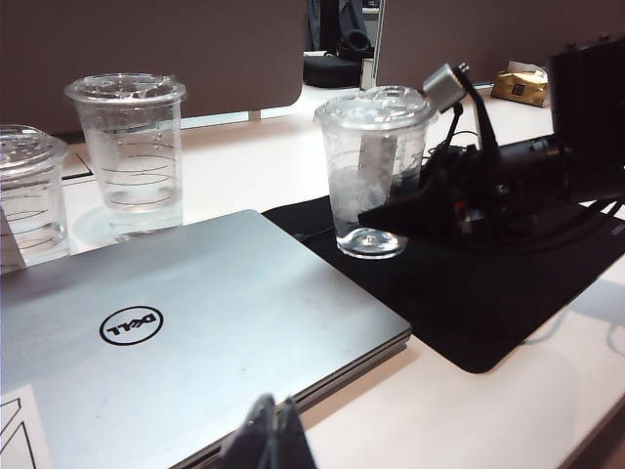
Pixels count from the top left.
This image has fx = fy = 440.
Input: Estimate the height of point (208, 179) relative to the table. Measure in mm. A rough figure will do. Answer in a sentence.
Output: It's 0 millimeters up.
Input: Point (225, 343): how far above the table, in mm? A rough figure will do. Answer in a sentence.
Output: Its height is 19 millimeters.
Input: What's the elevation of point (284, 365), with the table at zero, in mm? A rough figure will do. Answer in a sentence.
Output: Its height is 19 millimeters.
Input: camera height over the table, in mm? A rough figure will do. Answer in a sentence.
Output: It's 232 millimeters up.
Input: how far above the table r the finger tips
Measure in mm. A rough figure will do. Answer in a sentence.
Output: I'd estimate 152 millimeters.
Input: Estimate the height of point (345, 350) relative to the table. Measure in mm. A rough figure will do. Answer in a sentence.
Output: Its height is 18 millimeters.
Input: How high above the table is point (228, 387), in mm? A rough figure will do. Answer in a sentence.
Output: Its height is 19 millimeters.
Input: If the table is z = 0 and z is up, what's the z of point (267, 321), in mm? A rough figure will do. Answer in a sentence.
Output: Its height is 19 millimeters.
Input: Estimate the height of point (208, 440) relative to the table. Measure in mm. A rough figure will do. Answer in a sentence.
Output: It's 19 millimeters up.
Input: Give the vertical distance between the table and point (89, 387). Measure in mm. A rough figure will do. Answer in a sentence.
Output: Its height is 20 millimeters.
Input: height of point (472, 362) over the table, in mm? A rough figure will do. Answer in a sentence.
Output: Its height is 0 millimeters.
